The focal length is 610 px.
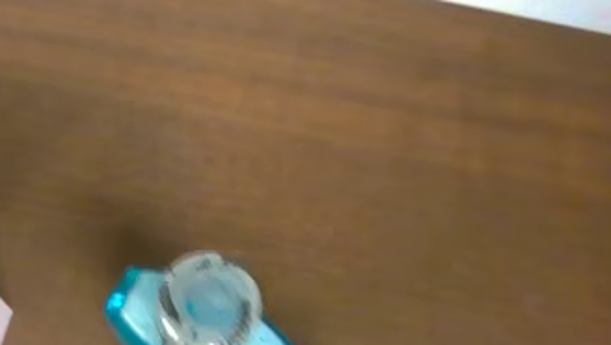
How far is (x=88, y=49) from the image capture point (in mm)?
419

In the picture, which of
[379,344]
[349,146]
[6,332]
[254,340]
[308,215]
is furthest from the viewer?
[349,146]

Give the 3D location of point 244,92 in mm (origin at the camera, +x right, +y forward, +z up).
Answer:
(-44, 428, 56)

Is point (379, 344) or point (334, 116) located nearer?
point (379, 344)

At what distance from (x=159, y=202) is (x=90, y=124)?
74 millimetres

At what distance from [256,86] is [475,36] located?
0.18m

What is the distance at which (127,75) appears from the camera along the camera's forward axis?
415mm

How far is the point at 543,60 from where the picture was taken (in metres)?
0.50

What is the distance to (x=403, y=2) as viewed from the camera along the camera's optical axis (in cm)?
49.9

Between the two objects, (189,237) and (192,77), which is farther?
(192,77)

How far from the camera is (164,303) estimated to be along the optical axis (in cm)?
18.0

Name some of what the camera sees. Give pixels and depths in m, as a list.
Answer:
- teal bottle [200, 336]: 0.179 m

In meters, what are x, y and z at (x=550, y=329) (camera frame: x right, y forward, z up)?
(0.147, 0.392, -0.096)

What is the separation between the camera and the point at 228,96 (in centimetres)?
42.4

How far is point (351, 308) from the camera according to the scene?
1.215 ft

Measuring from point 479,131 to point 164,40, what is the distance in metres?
0.23

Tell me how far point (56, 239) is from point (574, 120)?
375mm

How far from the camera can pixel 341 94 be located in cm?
44.4
